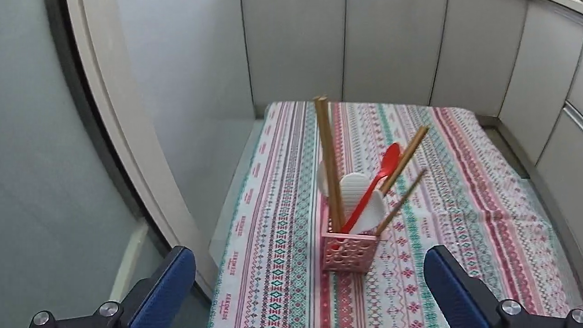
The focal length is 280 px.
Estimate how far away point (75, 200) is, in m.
0.197
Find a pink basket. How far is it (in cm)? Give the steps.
Pixel: (351, 253)
Edges: (321, 235), (378, 239)
Size in pixels = √((378 − 321)² + (239 − 235)²) = 57 px
Real size ≈ 7.0 cm
Distance from the camera = focal length × real size ÷ size in pixels = 280 × 7.0 ÷ 57 = 34.4 cm
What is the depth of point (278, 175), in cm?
56.2
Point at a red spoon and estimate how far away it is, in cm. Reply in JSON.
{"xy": [392, 156], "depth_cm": 35.9}
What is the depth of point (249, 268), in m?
0.401
